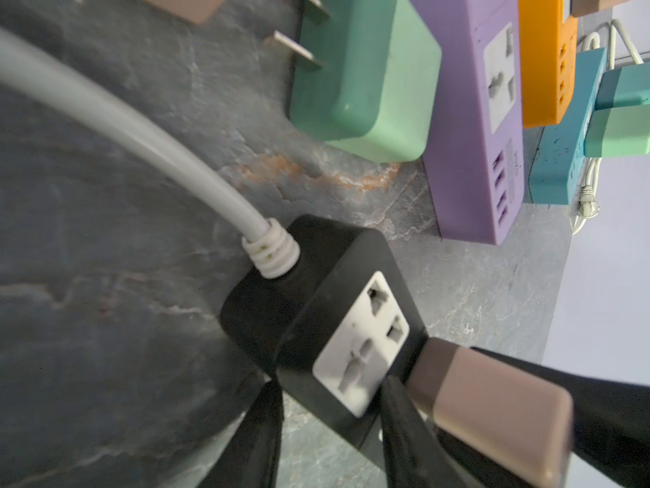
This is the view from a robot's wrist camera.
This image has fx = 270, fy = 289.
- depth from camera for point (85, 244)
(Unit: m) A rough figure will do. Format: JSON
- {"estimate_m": 0.06}
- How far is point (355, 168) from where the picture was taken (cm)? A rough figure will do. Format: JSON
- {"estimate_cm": 11}
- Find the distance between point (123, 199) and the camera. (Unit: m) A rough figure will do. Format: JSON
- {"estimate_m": 0.07}
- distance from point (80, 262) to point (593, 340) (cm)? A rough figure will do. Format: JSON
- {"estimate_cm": 75}
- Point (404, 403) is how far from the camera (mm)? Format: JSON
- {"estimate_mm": 80}
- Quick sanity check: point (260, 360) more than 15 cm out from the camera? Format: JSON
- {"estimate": false}
